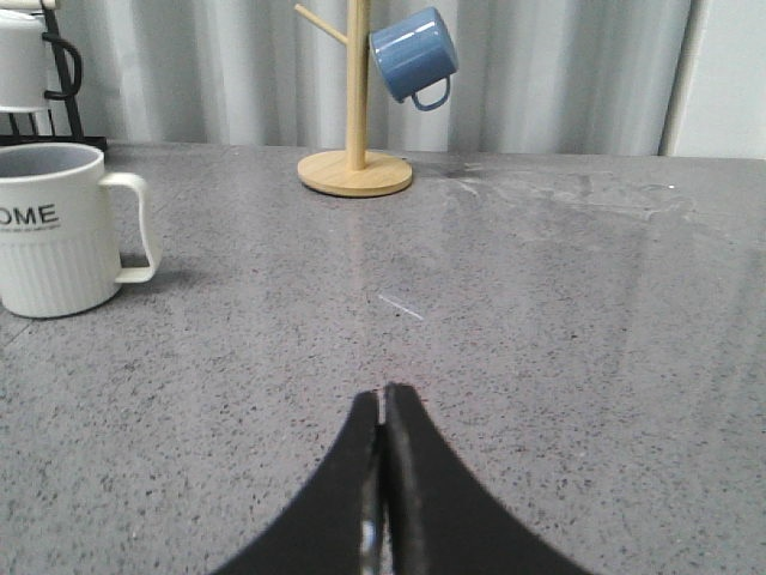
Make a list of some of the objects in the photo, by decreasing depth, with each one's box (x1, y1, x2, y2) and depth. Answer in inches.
1. black metal rack: [0, 6, 108, 151], 29.0 in
2. wooden mug tree: [296, 0, 412, 198], 25.2 in
3. white cup: [0, 10, 83, 113], 22.0 in
4. blue mug: [370, 7, 458, 111], 22.0 in
5. white mug: [0, 143, 162, 317], 14.5 in

